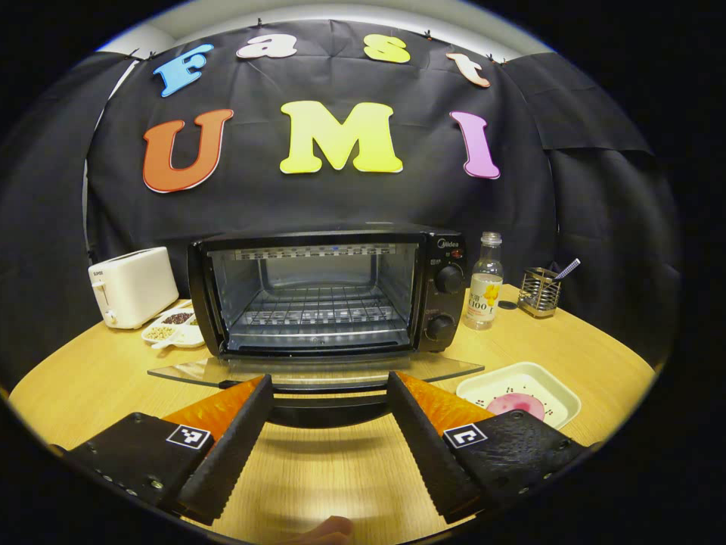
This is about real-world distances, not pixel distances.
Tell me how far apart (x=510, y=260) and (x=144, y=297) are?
104.2cm

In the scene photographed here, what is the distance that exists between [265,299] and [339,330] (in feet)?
0.569

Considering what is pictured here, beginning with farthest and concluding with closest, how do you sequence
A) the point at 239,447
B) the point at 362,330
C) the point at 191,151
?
the point at 191,151, the point at 362,330, the point at 239,447

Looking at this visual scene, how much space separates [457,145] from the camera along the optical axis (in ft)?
2.017

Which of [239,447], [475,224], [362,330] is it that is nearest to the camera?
[239,447]

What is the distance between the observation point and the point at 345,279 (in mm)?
513

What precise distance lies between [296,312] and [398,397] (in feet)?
0.929

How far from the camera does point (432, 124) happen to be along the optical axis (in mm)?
595

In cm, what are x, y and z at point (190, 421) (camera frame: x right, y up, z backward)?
(-7.3, -7.5, -6.6)

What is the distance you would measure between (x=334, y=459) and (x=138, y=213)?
2.576ft

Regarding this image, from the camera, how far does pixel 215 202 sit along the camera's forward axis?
0.515m

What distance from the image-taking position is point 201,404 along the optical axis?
0.275 ft

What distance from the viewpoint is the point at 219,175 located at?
1.655ft

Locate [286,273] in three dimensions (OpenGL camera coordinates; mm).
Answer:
(-159, -2, -488)

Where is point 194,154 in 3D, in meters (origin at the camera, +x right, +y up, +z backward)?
(-0.450, 0.380, -0.471)

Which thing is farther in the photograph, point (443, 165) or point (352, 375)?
point (443, 165)

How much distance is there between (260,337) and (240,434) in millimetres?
242

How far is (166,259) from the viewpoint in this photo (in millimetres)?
447

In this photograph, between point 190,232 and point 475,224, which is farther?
point 475,224

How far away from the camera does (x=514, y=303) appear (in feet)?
1.600

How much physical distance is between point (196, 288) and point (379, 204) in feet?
1.633

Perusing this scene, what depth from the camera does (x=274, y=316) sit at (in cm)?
35.2
